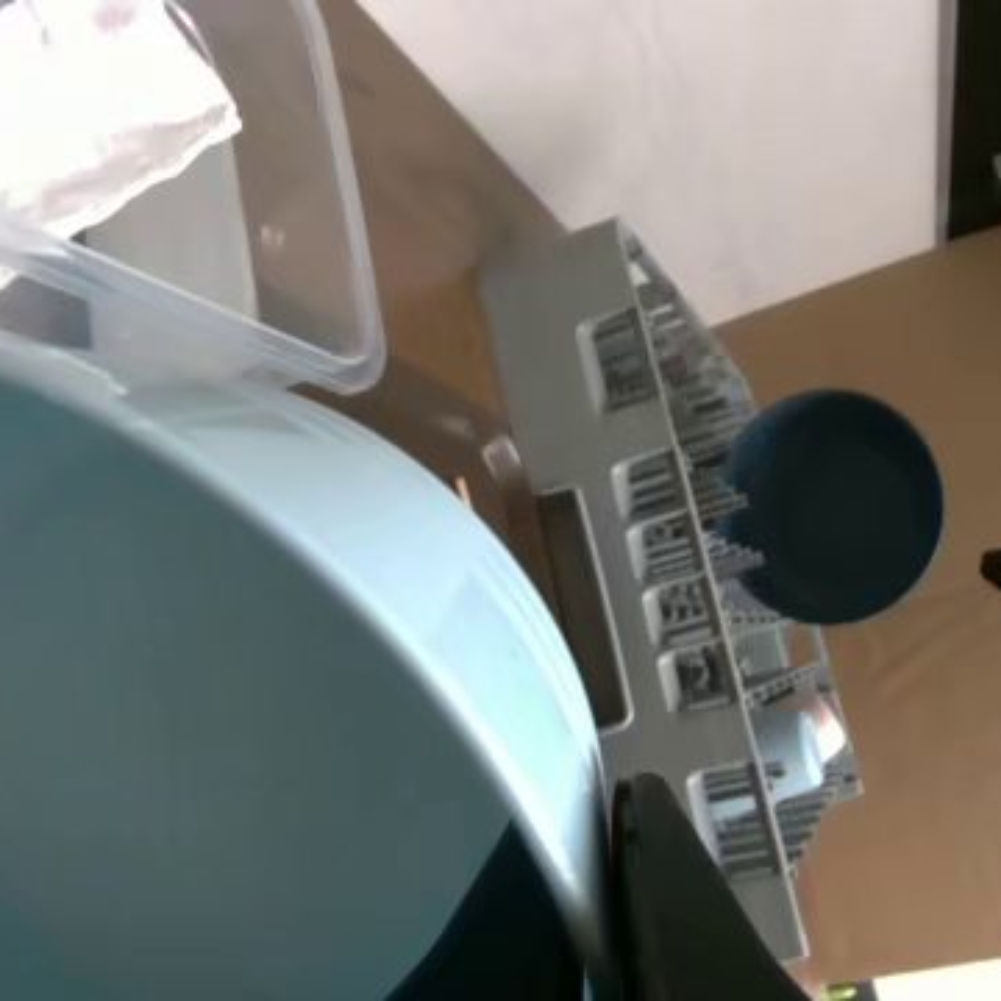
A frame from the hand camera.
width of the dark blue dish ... 16.9 cm.
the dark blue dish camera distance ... 79.5 cm.
